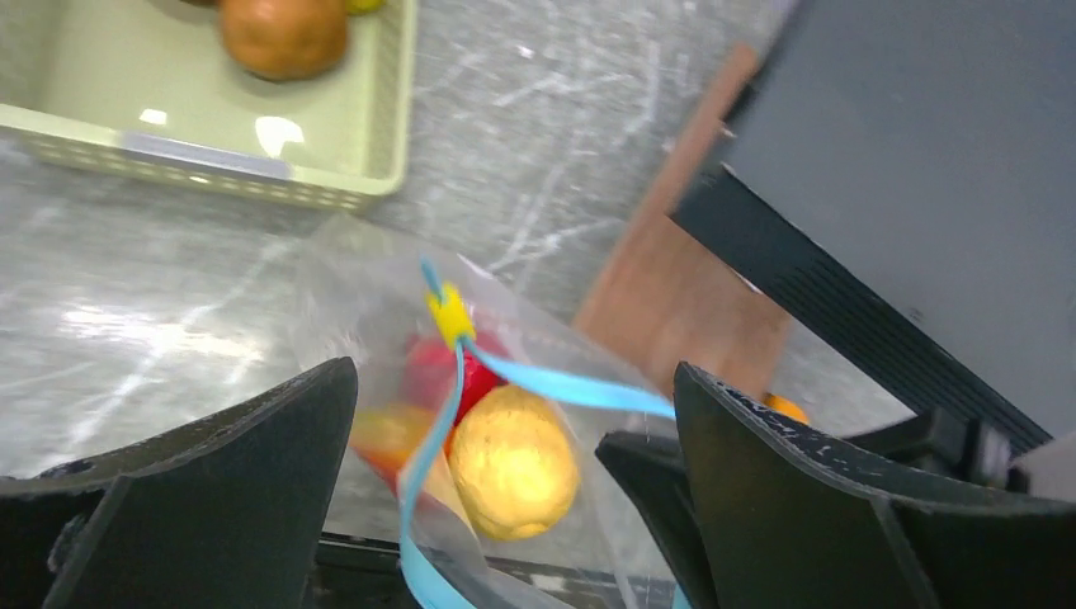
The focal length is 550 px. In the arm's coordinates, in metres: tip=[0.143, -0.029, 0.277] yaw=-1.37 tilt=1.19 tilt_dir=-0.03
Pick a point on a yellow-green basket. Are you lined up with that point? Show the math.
Yellow-green basket: pixel (132, 102)
Spot straight below the gripper: (337, 411)
Error right in the picture ≈ -0.146 m
Error up in the picture ≈ 0.192 m
Picture right, in the arm's axes = (cos(yaw), sin(yaw)) = (cos(-1.37), sin(-1.37)) = (0.199, -0.980)
Picture up, in the arm's axes = (-sin(yaw), cos(yaw)) = (0.980, 0.199)
Move = error right * picture right + error up * picture up = -0.146 * (0.199, -0.980) + 0.192 * (0.980, 0.199) = (0.159, 0.181) m
Target = tip + move = (0.143, -0.029) + (0.159, 0.181) = (0.302, 0.152) m
Distance to move = sqrt(0.159^2 + 0.181^2) = 0.241 m
Lined up (within 0.02 m)? 0.241 >= 0.02, so no
